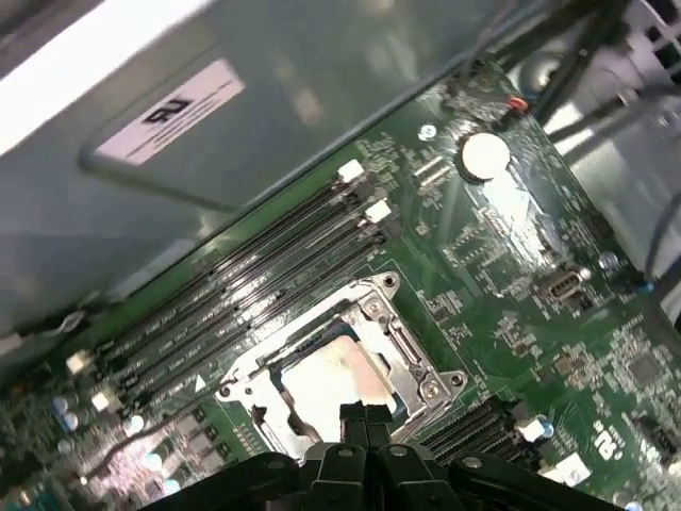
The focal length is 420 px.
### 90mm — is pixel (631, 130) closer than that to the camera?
no

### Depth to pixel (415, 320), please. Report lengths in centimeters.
~19.7cm

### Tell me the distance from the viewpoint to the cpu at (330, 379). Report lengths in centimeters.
~19.1cm

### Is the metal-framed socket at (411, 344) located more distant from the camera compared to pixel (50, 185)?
yes

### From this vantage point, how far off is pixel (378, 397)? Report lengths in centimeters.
~19.1cm

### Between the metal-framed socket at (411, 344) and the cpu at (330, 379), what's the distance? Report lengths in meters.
~0.040m

